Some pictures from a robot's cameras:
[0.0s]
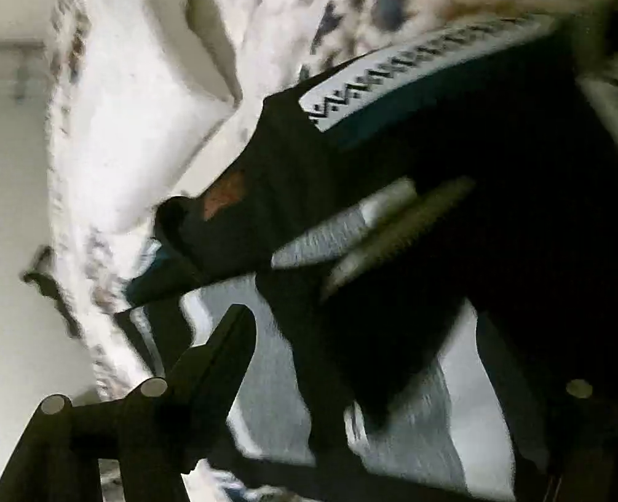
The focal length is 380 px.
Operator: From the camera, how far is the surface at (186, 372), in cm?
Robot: Close to 8.8cm.
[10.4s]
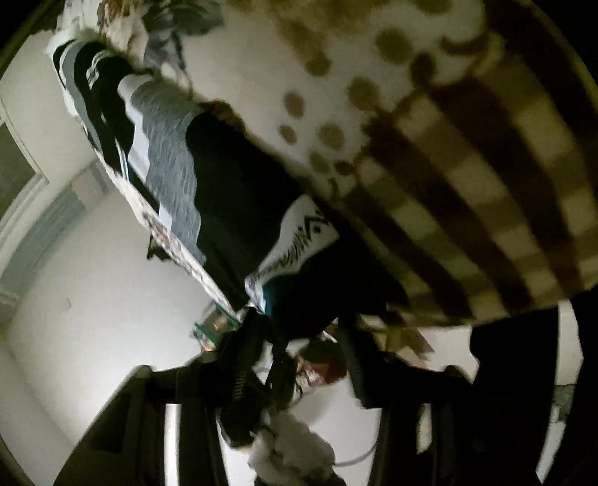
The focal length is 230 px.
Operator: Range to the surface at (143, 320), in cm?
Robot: The depth is 141.8cm.
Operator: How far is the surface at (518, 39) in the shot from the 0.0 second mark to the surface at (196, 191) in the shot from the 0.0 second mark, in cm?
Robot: About 24.0cm apart.
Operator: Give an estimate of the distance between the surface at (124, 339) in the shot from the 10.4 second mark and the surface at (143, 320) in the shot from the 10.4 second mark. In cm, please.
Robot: I'd say 25.4cm.
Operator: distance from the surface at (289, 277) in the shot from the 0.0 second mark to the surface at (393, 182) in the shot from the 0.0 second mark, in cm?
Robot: It's about 7.7cm.
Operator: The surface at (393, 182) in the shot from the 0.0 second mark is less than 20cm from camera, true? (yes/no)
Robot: Yes.
